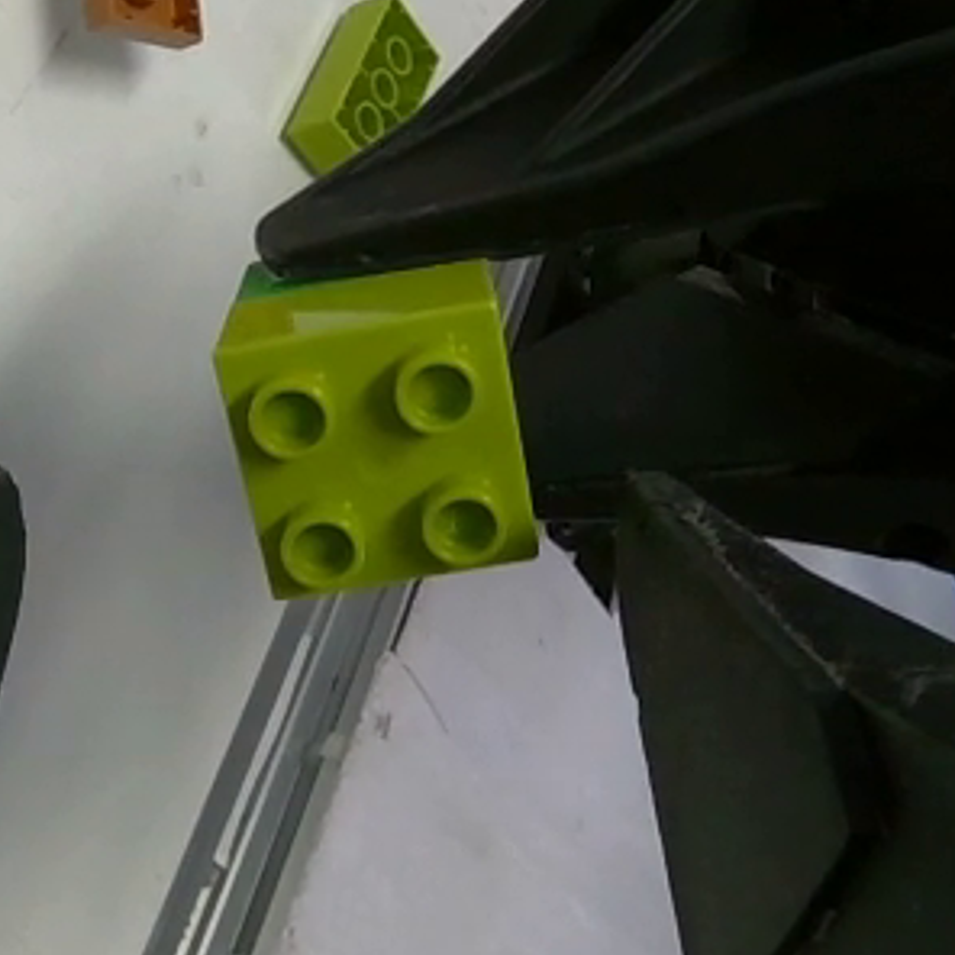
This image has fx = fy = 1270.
Determine whether the lime lego at (369,424) is narrower than 0.01 m. Return JSON. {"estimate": false}
Estimate the camera's range to the lime lego at (369,424). Measure in m. A rough figure will do. Return JSON. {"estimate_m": 0.14}
